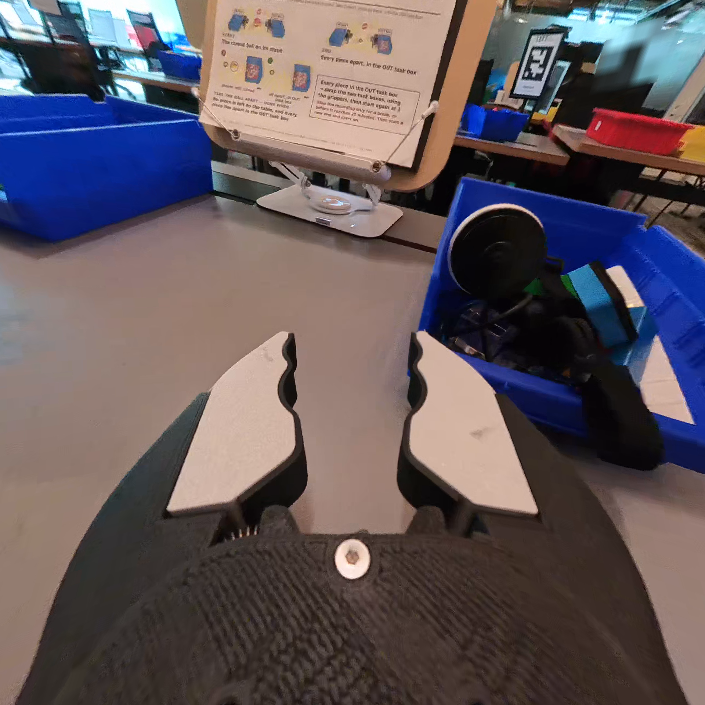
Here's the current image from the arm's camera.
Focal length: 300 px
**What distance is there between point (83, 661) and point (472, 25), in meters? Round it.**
It's about 0.51m.

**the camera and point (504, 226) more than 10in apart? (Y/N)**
N

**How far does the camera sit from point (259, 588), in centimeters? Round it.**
5cm, roughly.

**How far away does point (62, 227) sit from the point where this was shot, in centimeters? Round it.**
34cm, roughly.

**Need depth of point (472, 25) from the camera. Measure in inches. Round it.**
The depth is 13in.

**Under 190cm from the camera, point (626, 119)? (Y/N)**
Y

